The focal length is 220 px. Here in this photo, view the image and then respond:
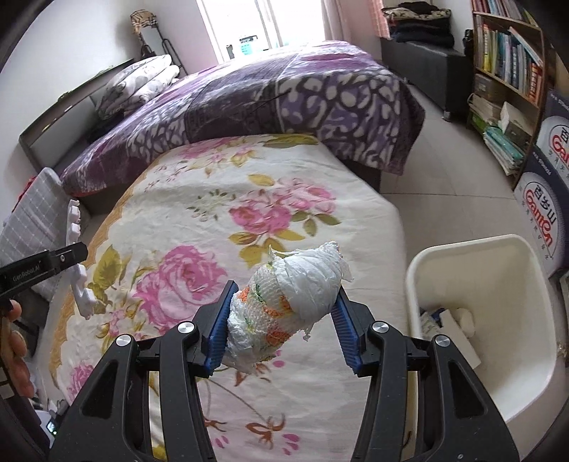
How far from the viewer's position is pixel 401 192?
0.600 meters

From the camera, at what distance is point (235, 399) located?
0.158 meters

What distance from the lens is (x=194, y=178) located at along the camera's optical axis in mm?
371

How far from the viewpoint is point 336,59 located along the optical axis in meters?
0.485

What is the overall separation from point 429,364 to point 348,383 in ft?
0.404

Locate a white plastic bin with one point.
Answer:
(473, 270)

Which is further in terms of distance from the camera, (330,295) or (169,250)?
(169,250)

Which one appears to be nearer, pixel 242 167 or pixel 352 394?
pixel 352 394

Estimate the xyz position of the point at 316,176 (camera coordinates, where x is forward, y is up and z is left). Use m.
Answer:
(0.326, 0.086, -0.049)

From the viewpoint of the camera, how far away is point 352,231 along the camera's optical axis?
24.3cm

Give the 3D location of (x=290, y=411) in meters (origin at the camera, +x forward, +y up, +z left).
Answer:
(0.144, -0.156, -0.005)

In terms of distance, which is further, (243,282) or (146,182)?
(146,182)

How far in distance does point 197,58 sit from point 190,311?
111.39 inches

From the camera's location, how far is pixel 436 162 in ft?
2.121

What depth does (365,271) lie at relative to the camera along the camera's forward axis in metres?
0.210

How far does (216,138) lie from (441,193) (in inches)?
26.63

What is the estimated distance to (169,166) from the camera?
0.450 metres

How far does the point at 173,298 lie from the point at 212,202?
6.26 inches

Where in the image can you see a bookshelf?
(509, 71)
